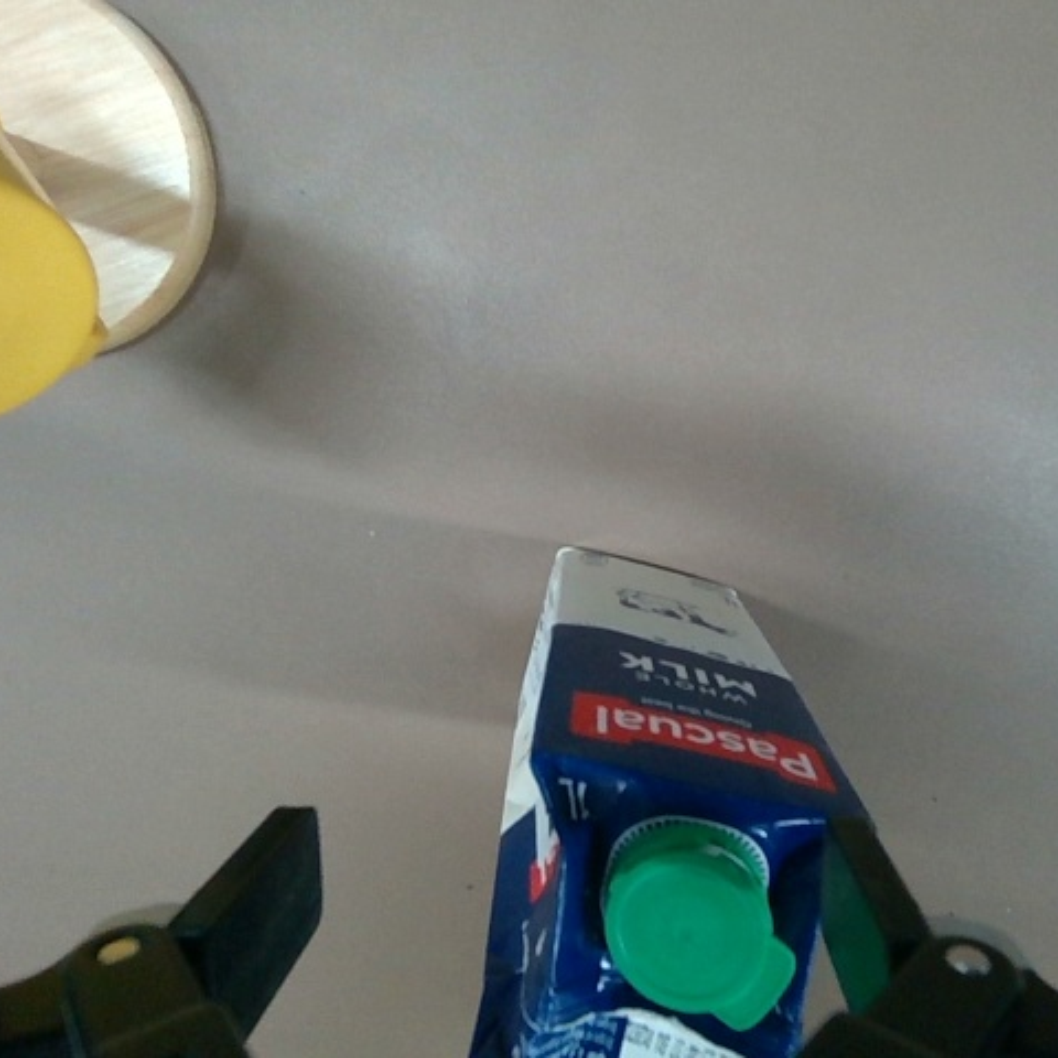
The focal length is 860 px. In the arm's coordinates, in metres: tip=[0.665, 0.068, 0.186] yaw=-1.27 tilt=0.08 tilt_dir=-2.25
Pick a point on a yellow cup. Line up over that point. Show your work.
Yellow cup: at (5, 274)
Going straight down, the gripper lands at: (572, 861)
Gap right in the image ≈ -0.121 m
Gap up in the image ≈ 0.118 m
Image right, in the arm's axes = (cos(yaw), sin(yaw)) = (cos(-1.27), sin(-1.27)) = (0.296, -0.955)
Image up, in the arm's axes = (-sin(yaw), cos(yaw)) = (0.955, 0.296)
Move = gap right × image right + gap up × image up = -0.121 × (0.296, -0.955) + 0.118 × (0.955, 0.296) = (0.077, 0.150) m
New position = tip + move = (0.665, 0.068) + (0.077, 0.150) = (0.742, 0.218) m
Distance to move = √(0.077² + 0.150²) = 0.169 m
Lined up already (within 0.02 m)? 0.169 ≥ 0.02, so no
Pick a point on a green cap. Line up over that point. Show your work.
Green cap: at (691, 937)
Going straight down, the gripper lands at: (572, 861)
Gap right in the image ≈ 0.021 m
Gap up in the image ≈ -0.009 m
Image right, in the arm's axes = (cos(yaw), sin(yaw)) = (cos(-1.27), sin(-1.27)) = (0.296, -0.955)
Image up, in the arm's axes = (-sin(yaw), cos(yaw)) = (0.955, 0.296)
Move = gap right × image right + gap up × image up = 0.021 × (0.296, -0.955) + (-0.009) × (0.955, 0.296) = (-0.002, -0.023) m
New position = tip + move = (0.665, 0.068) + (-0.002, -0.023) = (0.663, 0.045) m
Distance to move = √((-0.002)² + (-0.023)²) = 0.023 m
Lined up already (within 0.02 m)? 0.023 ≥ 0.02, so no
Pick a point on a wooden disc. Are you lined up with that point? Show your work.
Wooden disc: at (102, 120)
Going straight down, the gripper lands at: (572, 861)
Gap right in the image ≈ -0.165 m
Gap up in the image ≈ 0.191 m
Image right, in the arm's axes = (cos(yaw), sin(yaw)) = (cos(-1.27), sin(-1.27)) = (0.296, -0.955)
Image up, in the arm's axes = (-sin(yaw), cos(yaw)) = (0.955, 0.296)
Move = gap right × image right + gap up × image up = -0.165 × (0.296, -0.955) + 0.191 × (0.955, 0.296) = (0.134, 0.214) m
New position = tip + move = (0.665, 0.068) + (0.134, 0.214) = (0.799, 0.282) m
Distance to move = √(0.134² + 0.214²) = 0.252 m
Lined up (within 0.02 m)? 0.252 ≥ 0.02, so no
